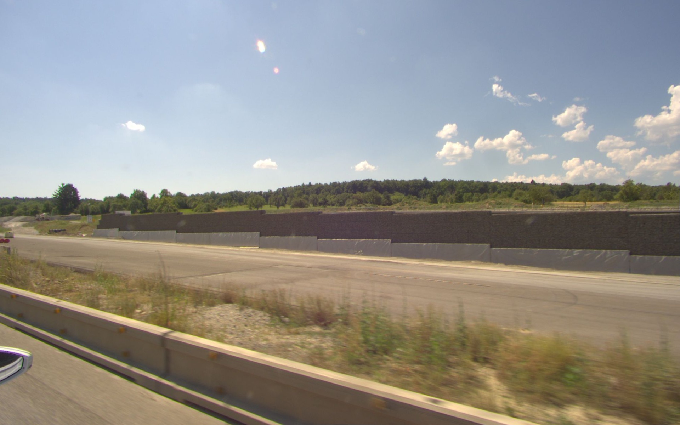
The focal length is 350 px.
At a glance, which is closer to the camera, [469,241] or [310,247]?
[469,241]

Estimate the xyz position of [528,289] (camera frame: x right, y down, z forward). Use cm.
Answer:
(1021, 366, 1883)

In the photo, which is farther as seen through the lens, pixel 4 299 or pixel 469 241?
pixel 469 241

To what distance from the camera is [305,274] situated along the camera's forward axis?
2250 cm

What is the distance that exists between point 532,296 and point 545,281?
650cm

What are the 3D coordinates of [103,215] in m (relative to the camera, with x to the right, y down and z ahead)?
(-51.03, -0.77, 74.81)

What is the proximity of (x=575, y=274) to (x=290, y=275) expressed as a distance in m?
20.4

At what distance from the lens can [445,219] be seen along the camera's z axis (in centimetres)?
3468

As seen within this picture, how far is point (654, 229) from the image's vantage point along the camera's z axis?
1028 inches

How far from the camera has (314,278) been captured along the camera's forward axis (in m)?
20.9

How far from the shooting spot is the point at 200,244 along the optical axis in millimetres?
50609

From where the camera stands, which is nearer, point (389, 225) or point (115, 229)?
point (389, 225)

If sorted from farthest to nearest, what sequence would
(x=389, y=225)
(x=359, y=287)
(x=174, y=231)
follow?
(x=174, y=231) → (x=389, y=225) → (x=359, y=287)

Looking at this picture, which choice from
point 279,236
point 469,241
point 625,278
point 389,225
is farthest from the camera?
point 279,236

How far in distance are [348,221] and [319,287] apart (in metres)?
23.0

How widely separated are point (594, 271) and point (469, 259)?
9.65 metres

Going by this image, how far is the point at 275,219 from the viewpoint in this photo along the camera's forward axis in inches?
1867

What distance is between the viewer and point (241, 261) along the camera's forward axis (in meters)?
29.4

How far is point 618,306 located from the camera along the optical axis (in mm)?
15115

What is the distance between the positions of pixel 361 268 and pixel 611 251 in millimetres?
19720

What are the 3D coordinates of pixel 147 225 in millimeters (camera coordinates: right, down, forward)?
(-36160, 1143, 65210)

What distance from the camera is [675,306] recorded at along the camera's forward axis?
15.4 metres

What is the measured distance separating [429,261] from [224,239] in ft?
108
